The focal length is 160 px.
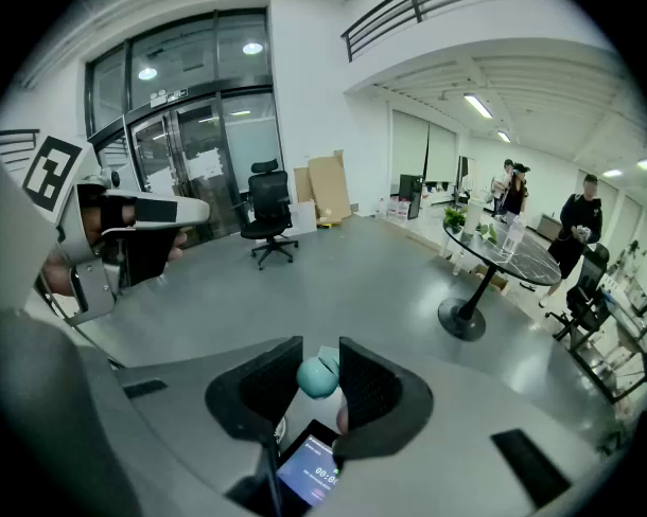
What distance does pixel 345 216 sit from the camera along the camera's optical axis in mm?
2959

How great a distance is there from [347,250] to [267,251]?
40.16 inches

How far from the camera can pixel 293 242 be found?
219.4 centimetres

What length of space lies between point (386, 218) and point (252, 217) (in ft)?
8.963

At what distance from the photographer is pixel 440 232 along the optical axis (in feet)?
9.255

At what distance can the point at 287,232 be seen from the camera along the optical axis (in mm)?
2510

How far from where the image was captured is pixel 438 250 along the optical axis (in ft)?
6.474

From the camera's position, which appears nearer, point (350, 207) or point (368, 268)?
point (368, 268)

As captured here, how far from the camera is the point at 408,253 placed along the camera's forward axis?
76.19 inches

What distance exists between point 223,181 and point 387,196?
3412 millimetres

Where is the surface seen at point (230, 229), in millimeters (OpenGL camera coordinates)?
(-1789, 561, -2825)

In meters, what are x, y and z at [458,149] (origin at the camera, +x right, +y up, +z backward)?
(4.664, 3.774, -3.894)

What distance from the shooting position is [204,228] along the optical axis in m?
2.605

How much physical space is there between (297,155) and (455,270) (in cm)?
278.7

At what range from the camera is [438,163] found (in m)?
3.861

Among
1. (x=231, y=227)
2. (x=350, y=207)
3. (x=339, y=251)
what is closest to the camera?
(x=339, y=251)

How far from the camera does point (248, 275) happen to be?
5.770 ft

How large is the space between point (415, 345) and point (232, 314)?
1494mm

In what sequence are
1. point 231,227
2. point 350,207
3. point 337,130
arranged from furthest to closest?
1. point 350,207
2. point 231,227
3. point 337,130

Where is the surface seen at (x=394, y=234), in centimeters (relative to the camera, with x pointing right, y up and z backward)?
(113.6, 38.5, -244.0)

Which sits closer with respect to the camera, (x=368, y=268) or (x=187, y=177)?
(x=368, y=268)

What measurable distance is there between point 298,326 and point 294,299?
0.300m
